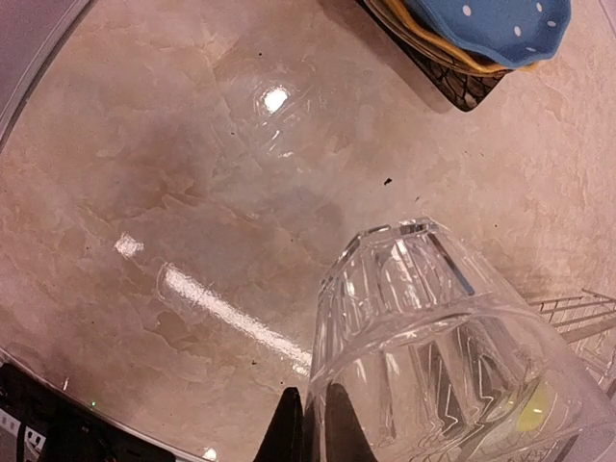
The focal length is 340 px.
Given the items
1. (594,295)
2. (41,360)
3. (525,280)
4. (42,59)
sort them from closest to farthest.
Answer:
(42,59)
(41,360)
(525,280)
(594,295)

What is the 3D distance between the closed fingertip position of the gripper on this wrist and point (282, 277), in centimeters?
15.5

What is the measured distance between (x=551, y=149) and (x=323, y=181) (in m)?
0.241

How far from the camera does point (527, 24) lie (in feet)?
0.577

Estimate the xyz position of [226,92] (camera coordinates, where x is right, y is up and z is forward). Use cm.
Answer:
(-5.2, 8.8, 20.0)

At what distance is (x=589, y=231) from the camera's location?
329mm

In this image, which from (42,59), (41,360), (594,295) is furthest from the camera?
(594,295)

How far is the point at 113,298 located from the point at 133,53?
0.568 ft

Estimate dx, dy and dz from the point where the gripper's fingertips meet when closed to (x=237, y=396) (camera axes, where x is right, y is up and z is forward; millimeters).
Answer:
(-65, -94, 178)

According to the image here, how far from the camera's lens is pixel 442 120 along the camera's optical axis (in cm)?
23.9

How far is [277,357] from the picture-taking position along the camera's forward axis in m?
0.268

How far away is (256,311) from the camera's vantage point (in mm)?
251

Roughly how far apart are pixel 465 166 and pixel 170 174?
0.734 ft

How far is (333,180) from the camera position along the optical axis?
234mm

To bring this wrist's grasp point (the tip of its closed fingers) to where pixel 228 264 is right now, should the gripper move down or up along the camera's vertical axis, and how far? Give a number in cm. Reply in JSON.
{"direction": "up", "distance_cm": 2.8}

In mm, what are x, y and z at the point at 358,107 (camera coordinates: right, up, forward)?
(34, 85, 222)

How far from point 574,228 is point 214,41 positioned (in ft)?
1.355

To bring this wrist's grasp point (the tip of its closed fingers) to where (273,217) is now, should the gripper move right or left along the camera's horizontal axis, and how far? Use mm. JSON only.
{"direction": "left", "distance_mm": 25}

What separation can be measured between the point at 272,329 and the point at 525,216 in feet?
0.852

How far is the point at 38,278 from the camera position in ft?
0.661

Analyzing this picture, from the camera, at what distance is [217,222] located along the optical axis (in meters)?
0.224

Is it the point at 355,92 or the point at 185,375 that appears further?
the point at 185,375

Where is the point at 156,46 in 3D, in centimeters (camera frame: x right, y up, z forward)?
(-9.7, 11.7, 17.9)

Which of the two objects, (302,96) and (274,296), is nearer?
(302,96)

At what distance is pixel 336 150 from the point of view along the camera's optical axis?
228mm

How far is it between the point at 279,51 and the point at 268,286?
6.46 inches

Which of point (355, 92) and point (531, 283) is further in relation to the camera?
point (531, 283)
